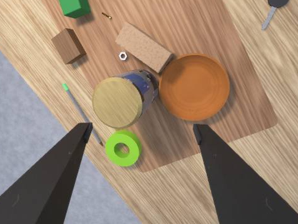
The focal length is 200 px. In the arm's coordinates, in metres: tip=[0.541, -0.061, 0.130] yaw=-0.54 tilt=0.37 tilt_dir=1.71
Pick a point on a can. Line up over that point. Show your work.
Can: at (124, 97)
Going straight down, the gripper lands at: (175, 78)
Gap right in the picture ~ -0.049 m
Gap up in the picture ~ -0.010 m
Picture right, in the arm's axes = (cos(yaw), sin(yaw)) = (cos(-0.54), sin(-0.54)) = (0.858, -0.514)
Picture up, in the arm's axes = (-sin(yaw), cos(yaw)) = (0.514, 0.858)
Move = gap right * picture right + gap up * picture up = -0.049 * (0.858, -0.514) + (-0.010) * (0.514, 0.858) = (-0.047, 0.017) m
Goal = tip + move = (0.541, -0.061) + (-0.047, 0.017) = (0.494, -0.044) m
Distance to move = sqrt((-0.047)**2 + 0.017**2) = 0.050 m
Lined up to begin with (within 0.02 m)? 0.050 >= 0.02, so no
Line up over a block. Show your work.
Block: at (68, 46)
Going straight down, the gripper lands at: (175, 78)
Gap right in the picture ~ -0.186 m
Gap up in the picture ~ 0.050 m
Picture right, in the arm's axes = (cos(yaw), sin(yaw)) = (cos(-0.54), sin(-0.54)) = (0.858, -0.514)
Picture up, in the arm's axes = (-sin(yaw), cos(yaw)) = (0.514, 0.858)
Move = gap right * picture right + gap up * picture up = -0.186 * (0.858, -0.514) + 0.050 * (0.514, 0.858) = (-0.134, 0.139) m
Goal = tip + move = (0.541, -0.061) + (-0.134, 0.139) = (0.407, 0.078) m
Distance to move = sqrt((-0.134)**2 + 0.139**2) = 0.193 m
Lined up to begin with (within 0.02 m)? 0.193 >= 0.02, so no
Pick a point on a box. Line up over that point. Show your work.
Box: at (144, 47)
Going straight down, the gripper lands at: (175, 78)
Gap right in the picture ~ -0.044 m
Gap up in the picture ~ 0.050 m
Picture right, in the arm's axes = (cos(yaw), sin(yaw)) = (cos(-0.54), sin(-0.54)) = (0.858, -0.514)
Picture up, in the arm's axes = (-sin(yaw), cos(yaw)) = (0.514, 0.858)
Move = gap right * picture right + gap up * picture up = -0.044 * (0.858, -0.514) + 0.050 * (0.514, 0.858) = (-0.012, 0.066) m
Goal = tip + move = (0.541, -0.061) + (-0.012, 0.066) = (0.529, 0.005) m
Distance to move = sqrt((-0.012)**2 + 0.066**2) = 0.067 m
Lined up to begin with (within 0.02 m)? 0.067 >= 0.02, so no
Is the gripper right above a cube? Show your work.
Cube: at (74, 2)
Going straight down, the gripper lands at: (175, 78)
Gap right in the picture ~ -0.161 m
Gap up in the picture ~ 0.117 m
Picture right, in the arm's axes = (cos(yaw), sin(yaw)) = (cos(-0.54), sin(-0.54)) = (0.858, -0.514)
Picture up, in the arm's axes = (-sin(yaw), cos(yaw)) = (0.514, 0.858)
Move = gap right * picture right + gap up * picture up = -0.161 * (0.858, -0.514) + 0.117 * (0.514, 0.858) = (-0.078, 0.183) m
Goal = tip + move = (0.541, -0.061) + (-0.078, 0.183) = (0.463, 0.122) m
Distance to move = sqrt((-0.078)**2 + 0.183**2) = 0.199 m
Lined up (within 0.02 m)? 0.199 >= 0.02, so no
